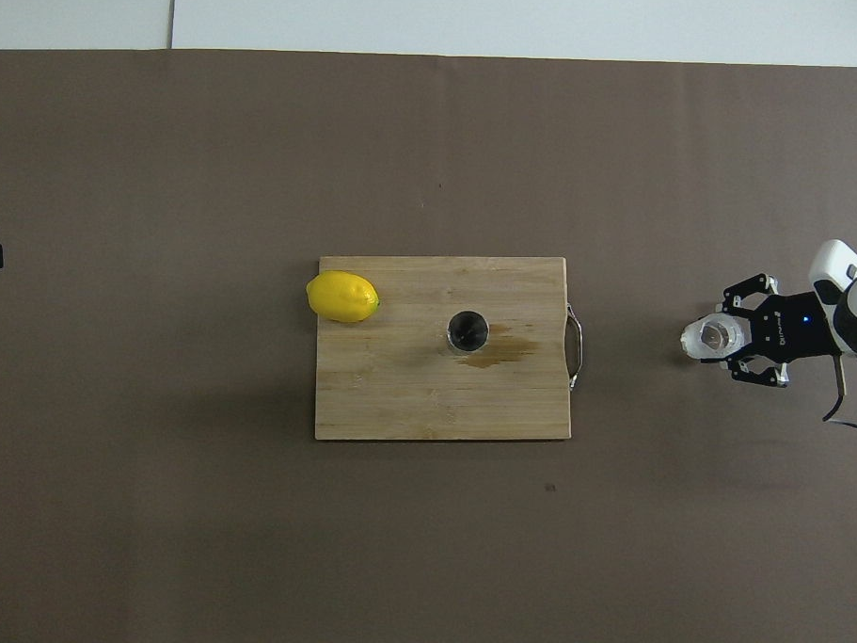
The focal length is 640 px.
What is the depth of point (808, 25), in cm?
95.0
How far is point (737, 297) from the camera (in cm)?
83.7
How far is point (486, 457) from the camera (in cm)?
85.4
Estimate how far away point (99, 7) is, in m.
0.939
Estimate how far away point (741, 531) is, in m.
0.848
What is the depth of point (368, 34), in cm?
93.6
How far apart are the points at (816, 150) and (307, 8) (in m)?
0.763
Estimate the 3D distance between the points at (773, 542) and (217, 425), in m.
0.750
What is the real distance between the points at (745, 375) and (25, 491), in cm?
92.9
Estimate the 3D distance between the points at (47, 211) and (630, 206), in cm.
81.0
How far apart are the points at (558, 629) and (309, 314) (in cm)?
52.0
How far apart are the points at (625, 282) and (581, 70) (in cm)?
31.5
